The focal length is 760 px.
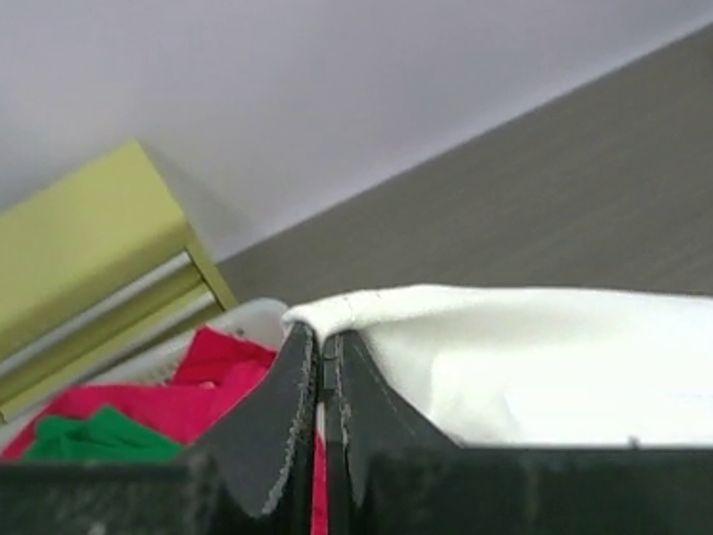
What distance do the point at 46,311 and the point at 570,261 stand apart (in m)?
0.517

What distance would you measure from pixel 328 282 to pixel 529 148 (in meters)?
0.297

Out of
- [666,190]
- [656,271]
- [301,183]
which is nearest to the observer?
[656,271]

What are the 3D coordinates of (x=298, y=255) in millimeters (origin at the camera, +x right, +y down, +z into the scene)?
(-70, -14, 898)

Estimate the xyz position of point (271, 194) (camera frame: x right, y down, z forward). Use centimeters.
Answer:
(-10.4, -8.9, 91.2)

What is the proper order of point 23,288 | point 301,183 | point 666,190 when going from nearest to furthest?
1. point 23,288
2. point 666,190
3. point 301,183

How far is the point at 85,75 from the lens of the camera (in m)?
0.742

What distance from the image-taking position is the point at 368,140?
36.07 inches

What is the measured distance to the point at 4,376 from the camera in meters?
0.719

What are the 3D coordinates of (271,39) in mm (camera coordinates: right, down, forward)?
(-91, -243, 791)

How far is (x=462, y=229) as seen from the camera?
0.854 metres

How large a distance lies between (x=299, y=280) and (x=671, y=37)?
0.591 m

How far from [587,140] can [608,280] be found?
217 millimetres

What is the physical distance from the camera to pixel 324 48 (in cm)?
82.0

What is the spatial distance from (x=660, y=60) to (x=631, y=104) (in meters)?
0.094

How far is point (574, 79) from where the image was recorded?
974mm

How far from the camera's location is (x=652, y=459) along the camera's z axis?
3.5 cm

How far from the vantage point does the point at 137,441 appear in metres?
0.639

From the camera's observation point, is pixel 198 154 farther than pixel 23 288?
Yes

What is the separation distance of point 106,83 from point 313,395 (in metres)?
0.726

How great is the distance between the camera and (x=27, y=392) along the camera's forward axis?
747 mm

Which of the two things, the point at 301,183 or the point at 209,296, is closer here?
the point at 209,296

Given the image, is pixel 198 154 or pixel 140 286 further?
pixel 198 154
